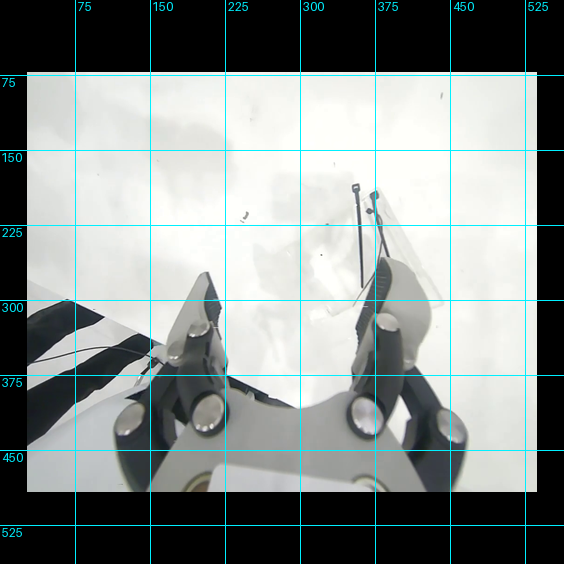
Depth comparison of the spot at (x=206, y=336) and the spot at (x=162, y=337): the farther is the spot at (x=162, y=337).
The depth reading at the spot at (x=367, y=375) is 0.072 meters.
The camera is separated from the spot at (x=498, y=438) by 0.207 meters.
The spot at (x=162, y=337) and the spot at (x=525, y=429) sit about 0.407 meters from each other.
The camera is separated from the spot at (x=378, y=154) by 0.145 meters.
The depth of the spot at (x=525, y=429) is 0.196 meters.
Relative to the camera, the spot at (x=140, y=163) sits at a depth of 0.201 meters.
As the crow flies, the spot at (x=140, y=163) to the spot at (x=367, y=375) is 0.258 meters.
